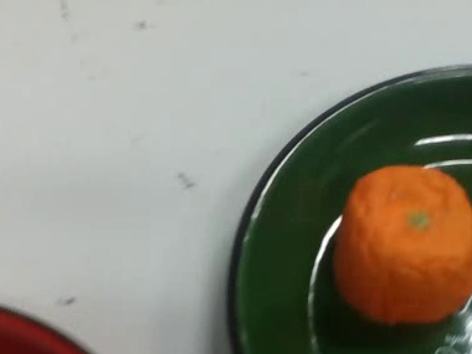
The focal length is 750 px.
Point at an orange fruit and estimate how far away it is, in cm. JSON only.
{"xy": [406, 240], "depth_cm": 29.5}
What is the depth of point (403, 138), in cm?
35.4
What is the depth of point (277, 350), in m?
0.31
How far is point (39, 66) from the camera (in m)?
0.40
